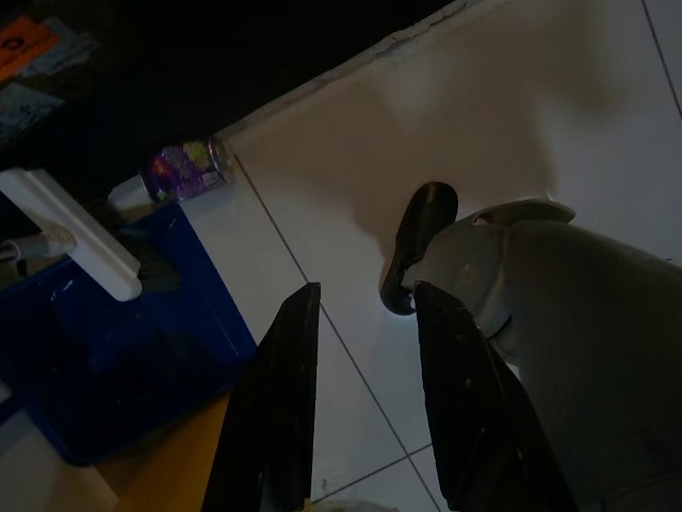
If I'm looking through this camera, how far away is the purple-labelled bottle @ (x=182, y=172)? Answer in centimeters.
52.7 cm.
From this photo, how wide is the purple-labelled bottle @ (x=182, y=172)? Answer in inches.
2.6 in.
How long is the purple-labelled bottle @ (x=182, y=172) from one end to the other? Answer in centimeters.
10.4 cm.
